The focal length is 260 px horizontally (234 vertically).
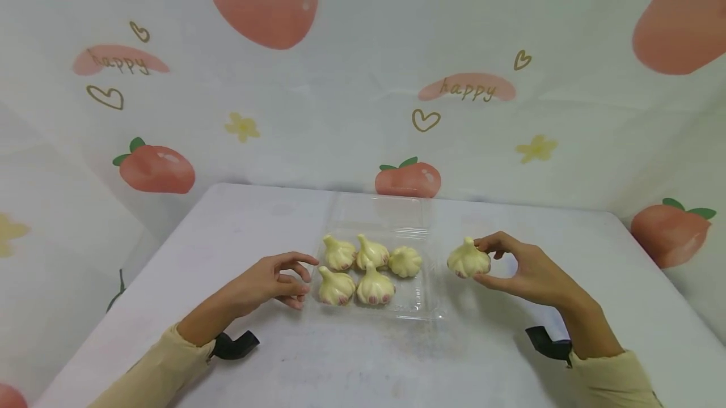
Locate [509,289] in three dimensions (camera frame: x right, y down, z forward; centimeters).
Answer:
(19.7, 13.2, 36.5)

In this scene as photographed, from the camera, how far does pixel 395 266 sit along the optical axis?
0.470 meters

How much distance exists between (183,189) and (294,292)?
492 mm

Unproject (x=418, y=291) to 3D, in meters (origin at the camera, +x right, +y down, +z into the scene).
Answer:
(0.094, 0.175, 0.476)

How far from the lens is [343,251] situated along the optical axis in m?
0.471

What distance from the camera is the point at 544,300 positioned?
0.349 metres

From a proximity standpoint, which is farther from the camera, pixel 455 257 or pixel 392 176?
pixel 392 176

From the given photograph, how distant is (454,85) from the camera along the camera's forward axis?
1.471 feet

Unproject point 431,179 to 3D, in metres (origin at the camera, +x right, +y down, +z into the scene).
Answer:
(0.151, -0.064, 0.617)

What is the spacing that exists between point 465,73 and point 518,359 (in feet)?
1.657

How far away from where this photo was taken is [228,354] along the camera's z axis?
34.5 cm

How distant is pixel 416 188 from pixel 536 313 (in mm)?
352

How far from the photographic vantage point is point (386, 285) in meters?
0.425

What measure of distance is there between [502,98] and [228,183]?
25.55 inches

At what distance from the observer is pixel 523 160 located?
0.548m

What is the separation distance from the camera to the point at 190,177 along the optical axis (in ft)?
2.140

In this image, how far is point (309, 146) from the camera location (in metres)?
0.570

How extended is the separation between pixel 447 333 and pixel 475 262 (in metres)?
0.139

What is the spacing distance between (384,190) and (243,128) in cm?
34.3

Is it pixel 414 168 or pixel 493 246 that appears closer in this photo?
pixel 493 246
